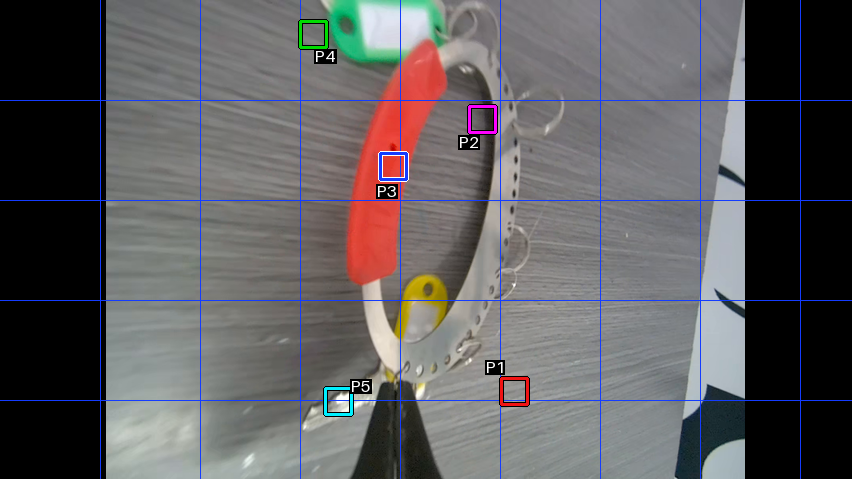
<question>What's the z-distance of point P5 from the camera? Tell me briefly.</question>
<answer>About 10.5 centimeters.</answer>
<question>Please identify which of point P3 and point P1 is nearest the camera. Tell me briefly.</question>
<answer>Point P3.</answer>
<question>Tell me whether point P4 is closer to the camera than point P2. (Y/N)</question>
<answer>Y</answer>
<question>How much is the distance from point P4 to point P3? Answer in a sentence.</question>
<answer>It comes to 5.2 centimeters.</answer>
